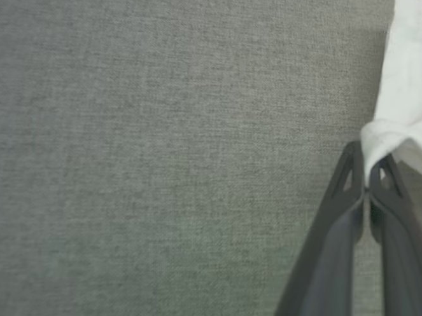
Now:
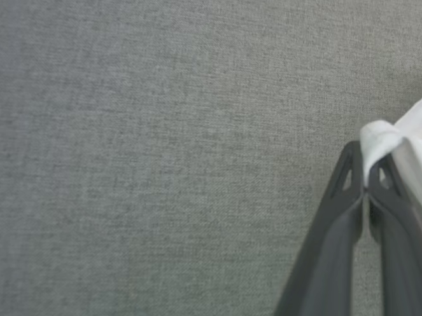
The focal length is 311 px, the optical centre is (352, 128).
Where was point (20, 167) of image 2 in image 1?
[81, 60]
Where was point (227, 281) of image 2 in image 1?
[281, 163]
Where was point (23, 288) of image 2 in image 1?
[86, 164]
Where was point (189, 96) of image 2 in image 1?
[233, 9]
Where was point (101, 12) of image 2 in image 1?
out of view
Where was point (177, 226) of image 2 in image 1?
[231, 113]
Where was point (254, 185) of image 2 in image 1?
[298, 83]
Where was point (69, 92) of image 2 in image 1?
[125, 2]
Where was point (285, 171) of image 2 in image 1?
[325, 73]
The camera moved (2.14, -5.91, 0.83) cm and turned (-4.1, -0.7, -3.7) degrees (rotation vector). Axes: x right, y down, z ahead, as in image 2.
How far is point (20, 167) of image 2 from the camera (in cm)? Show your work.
Match in image 1: (81, 60)
Lens distortion: too large to triangulate
Estimated depth ≈ 11.4 cm
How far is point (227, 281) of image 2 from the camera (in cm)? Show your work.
Match in image 1: (281, 163)
Lens distortion: small
Without the rotation = (281, 163) rotated by (4.1, 0.7, 3.7) degrees = (284, 136)
Shift in y = 136 - 281 = -145 px
Pixels from centre = 136 - 128 = 8 px
Depth = (focal length * move down - pixels from centre * move ahead) / shift = (311 * (-5.91) - 8 * 0.83) / (-145) = (-1838.01 - 6.64) / (-145) = -1844.65 / (-145) = 12.7 cm
